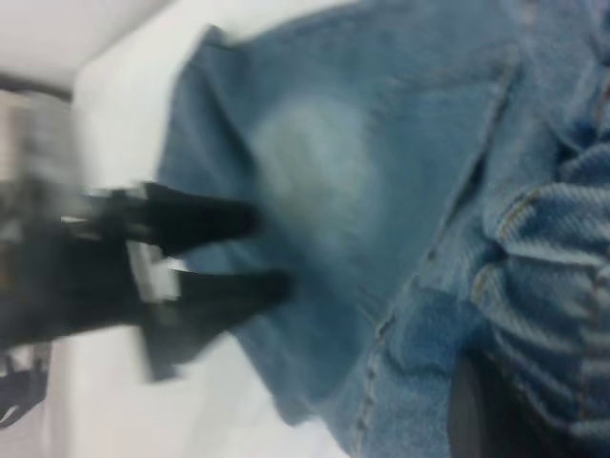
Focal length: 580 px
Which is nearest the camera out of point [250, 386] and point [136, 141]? Point [250, 386].
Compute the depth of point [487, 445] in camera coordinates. 0.089 meters.
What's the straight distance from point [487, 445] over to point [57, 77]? 1.021 meters.
